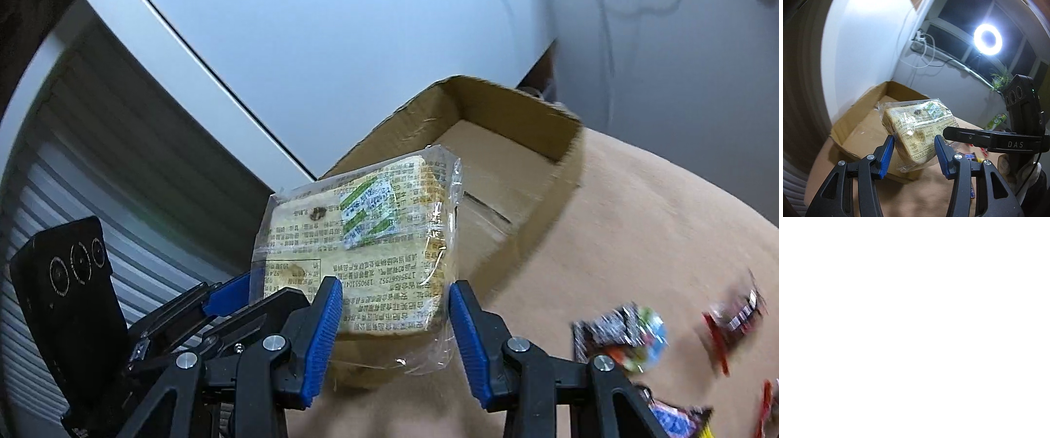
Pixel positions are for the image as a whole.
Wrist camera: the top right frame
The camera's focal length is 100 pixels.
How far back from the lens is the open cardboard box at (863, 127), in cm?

Close to 22.6 centimetres.

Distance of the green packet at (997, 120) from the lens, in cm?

84.6 centimetres or so.

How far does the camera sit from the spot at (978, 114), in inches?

35.3 inches, roughly.

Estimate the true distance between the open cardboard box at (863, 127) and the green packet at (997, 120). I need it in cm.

approx 119.1 centimetres

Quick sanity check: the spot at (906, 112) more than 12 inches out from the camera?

No.

